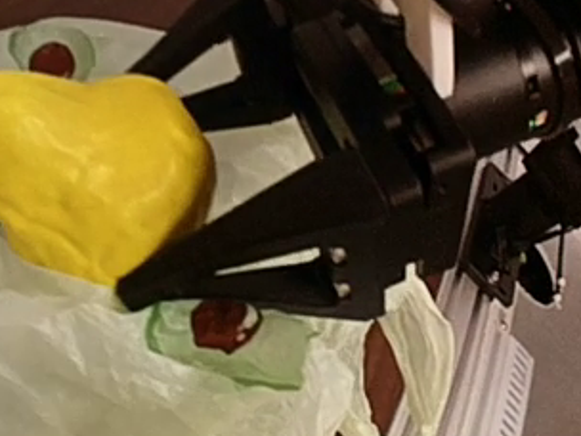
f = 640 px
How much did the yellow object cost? The photo can't show what the yellow object cost, so it's impossible to tell.
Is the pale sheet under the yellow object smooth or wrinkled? The pale sheet is wrinkled.
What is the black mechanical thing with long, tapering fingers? It is a robotic gripper.
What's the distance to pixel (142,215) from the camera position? 0.167 metres
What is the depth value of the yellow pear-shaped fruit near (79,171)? 0.158 metres
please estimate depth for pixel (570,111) 0.195 metres
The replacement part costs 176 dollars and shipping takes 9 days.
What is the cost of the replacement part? The replacement part costs 176 dollars.
